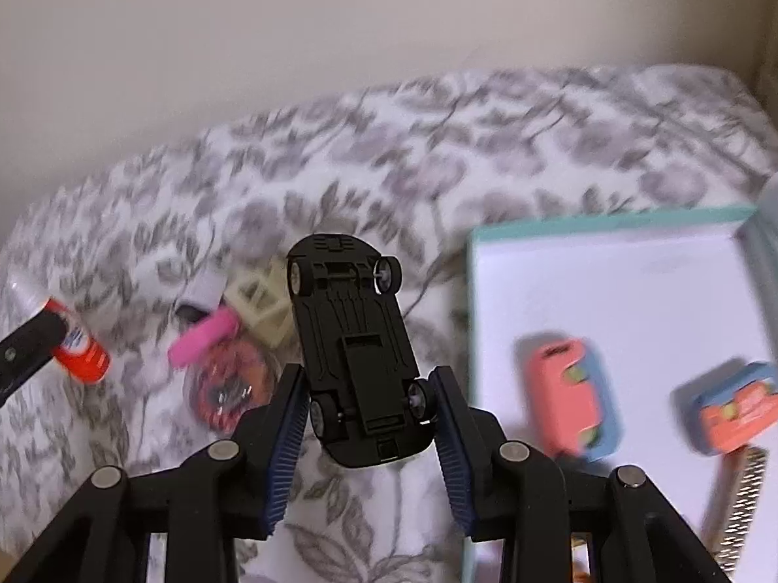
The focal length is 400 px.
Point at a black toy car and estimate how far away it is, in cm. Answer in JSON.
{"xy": [372, 412], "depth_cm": 10.2}
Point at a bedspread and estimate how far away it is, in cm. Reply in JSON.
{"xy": [412, 164], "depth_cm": 33.1}
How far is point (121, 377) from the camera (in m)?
0.304
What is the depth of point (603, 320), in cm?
21.3
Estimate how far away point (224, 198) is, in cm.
38.6
